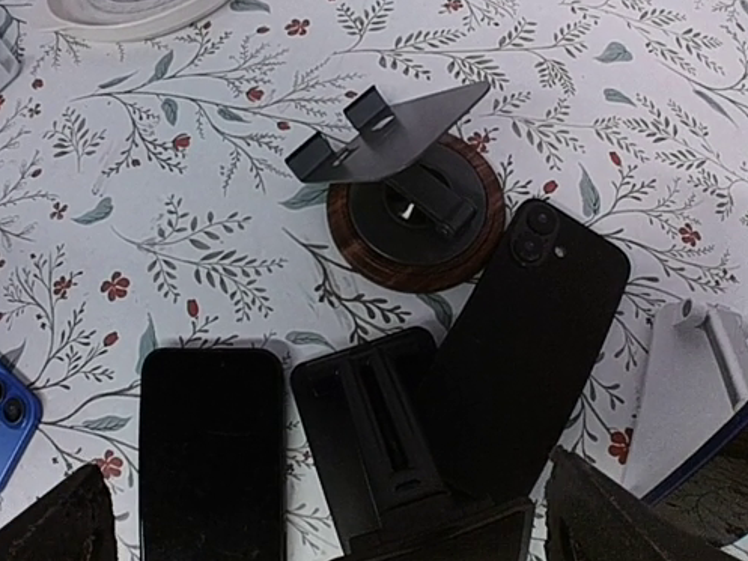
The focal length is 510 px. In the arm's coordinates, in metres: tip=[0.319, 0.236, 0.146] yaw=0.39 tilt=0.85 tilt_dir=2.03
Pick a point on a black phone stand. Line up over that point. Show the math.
Black phone stand: pixel (408, 533)
Where the gripper would land: (354, 464)
Gap right in the picture ≈ 0.019 m
Gap up in the picture ≈ -0.020 m
Picture right, in the arm's axes = (cos(yaw), sin(yaw)) = (cos(0.39), sin(0.39)) = (0.925, 0.380)
Picture up, in the arm's axes = (-sin(yaw), cos(yaw)) = (-0.380, 0.925)
Move = gap right * picture right + gap up * picture up = 0.019 * (0.925, 0.380) + (-0.020) * (-0.380, 0.925) = (0.025, -0.011) m
New position = tip + move = (0.319, 0.236) + (0.025, -0.011) = (0.344, 0.225) m
Distance to move = sqrt(0.025^2 + (-0.011)^2) = 0.027 m
Lined up before the move (within 0.02 m)? 0.027 >= 0.02, so no
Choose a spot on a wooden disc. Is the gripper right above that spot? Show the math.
Wooden disc: pixel (402, 277)
Where the gripper would land: (354, 464)
Gap right in the picture ≈ 0.026 m
Gap up in the picture ≈ 0.087 m
Picture right, in the arm's axes = (cos(yaw), sin(yaw)) = (cos(0.39), sin(0.39)) = (0.925, 0.380)
Picture up, in the arm's axes = (-sin(yaw), cos(yaw)) = (-0.380, 0.925)
Move = gap right * picture right + gap up * picture up = 0.026 * (0.925, 0.380) + 0.087 * (-0.380, 0.925) = (-0.009, 0.090) m
New position = tip + move = (0.319, 0.236) + (-0.009, 0.090) = (0.310, 0.326) m
Distance to move = sqrt((-0.009)^2 + 0.090^2) = 0.090 m
Lined up (within 0.02 m)? 0.090 >= 0.02, so no
